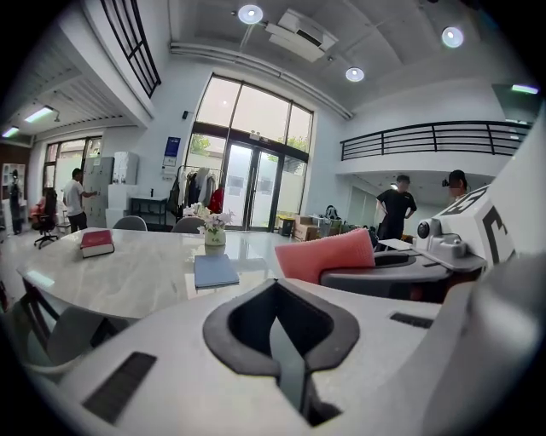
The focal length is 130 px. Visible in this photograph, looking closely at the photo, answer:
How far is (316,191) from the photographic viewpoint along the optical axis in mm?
4084

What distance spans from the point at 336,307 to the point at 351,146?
5.423m

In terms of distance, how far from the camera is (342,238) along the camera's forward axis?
4.37 inches

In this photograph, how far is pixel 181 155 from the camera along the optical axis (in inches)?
96.74

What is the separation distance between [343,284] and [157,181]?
3.612 m

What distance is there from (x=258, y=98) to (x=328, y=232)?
15.509 feet

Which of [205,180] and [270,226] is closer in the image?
[205,180]

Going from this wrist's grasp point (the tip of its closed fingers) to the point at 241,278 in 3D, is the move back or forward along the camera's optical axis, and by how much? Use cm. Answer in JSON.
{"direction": "forward", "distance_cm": 33.6}

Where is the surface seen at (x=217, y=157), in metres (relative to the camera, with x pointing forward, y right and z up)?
(3.099, -1.516, 1.550)

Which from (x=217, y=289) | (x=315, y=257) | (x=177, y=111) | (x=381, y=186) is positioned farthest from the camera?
(x=381, y=186)

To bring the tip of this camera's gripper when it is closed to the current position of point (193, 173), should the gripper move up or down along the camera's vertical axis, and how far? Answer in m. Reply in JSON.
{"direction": "up", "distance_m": 1.022}

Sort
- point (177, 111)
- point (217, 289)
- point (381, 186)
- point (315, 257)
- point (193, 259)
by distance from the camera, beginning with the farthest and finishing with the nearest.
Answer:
1. point (381, 186)
2. point (177, 111)
3. point (193, 259)
4. point (217, 289)
5. point (315, 257)

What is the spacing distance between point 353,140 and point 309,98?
2.173 metres

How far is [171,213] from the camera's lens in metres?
2.479

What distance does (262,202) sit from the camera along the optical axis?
3848 mm

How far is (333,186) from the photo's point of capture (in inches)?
170.60

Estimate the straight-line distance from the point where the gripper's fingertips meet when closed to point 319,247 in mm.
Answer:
44

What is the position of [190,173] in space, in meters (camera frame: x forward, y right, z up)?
(2.534, -1.878, 0.967)

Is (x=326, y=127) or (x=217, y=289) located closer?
(x=217, y=289)

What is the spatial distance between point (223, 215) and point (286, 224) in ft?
10.377

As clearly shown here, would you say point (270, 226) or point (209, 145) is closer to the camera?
point (209, 145)

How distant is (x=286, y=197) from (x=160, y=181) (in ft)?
11.342

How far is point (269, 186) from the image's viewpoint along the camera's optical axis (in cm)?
386.0

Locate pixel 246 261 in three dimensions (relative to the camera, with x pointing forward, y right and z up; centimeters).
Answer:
(58.6, -12.9, -21.4)

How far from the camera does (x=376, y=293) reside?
0.245 feet

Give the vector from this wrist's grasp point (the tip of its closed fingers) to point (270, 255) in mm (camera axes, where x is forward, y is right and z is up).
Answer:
(2350, -74, -728)

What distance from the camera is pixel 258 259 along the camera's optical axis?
2.046ft
